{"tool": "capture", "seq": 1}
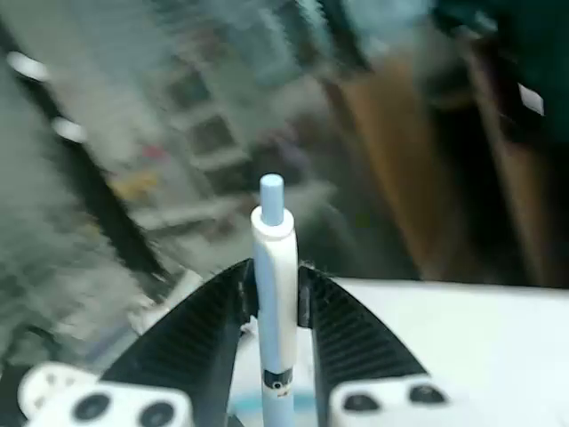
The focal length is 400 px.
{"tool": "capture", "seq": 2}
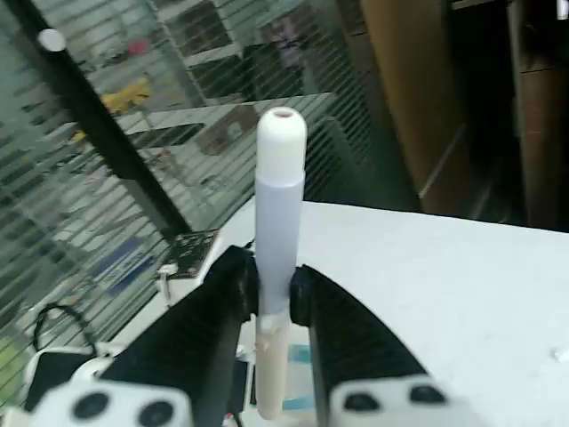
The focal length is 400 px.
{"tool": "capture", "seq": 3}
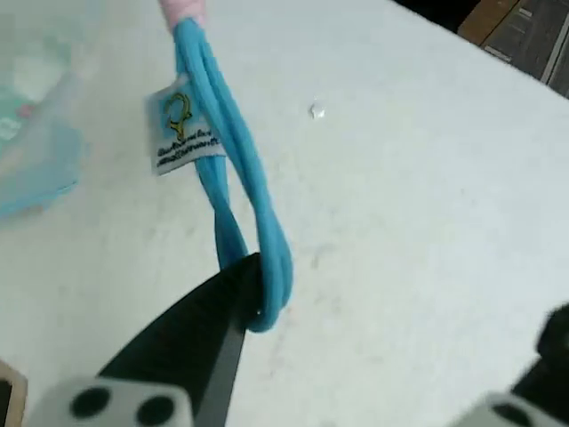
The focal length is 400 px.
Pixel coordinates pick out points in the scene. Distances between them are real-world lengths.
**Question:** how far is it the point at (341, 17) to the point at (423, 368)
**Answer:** approximately 0.360 m

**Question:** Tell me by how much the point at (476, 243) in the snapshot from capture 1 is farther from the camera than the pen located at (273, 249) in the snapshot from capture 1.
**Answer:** approximately 1.793 m

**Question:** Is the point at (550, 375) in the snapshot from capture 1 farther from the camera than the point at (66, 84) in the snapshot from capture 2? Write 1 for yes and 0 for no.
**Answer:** 0

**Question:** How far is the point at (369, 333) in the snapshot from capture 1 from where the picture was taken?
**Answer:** approximately 0.100 m

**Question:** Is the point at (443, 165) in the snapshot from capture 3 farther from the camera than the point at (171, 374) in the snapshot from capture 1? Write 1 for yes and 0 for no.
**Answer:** 1

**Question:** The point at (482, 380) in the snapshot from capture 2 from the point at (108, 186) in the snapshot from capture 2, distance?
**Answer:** approximately 0.708 m

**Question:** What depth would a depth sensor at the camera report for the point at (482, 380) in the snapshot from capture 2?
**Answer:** approximately 0.405 m

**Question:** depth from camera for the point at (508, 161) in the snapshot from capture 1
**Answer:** approximately 1.198 m

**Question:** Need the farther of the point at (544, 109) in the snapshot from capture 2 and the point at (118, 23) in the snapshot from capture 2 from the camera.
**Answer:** the point at (544, 109) in the snapshot from capture 2

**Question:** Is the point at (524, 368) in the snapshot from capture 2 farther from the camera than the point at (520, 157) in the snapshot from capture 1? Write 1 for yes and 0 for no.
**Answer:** 0

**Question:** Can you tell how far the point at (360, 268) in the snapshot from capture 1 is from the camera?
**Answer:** approximately 1.412 m

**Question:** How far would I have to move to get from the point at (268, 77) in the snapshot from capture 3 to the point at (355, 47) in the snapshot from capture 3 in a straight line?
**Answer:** approximately 0.103 m

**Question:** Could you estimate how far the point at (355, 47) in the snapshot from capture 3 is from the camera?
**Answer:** approximately 0.425 m

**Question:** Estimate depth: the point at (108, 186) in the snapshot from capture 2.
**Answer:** approximately 0.788 m

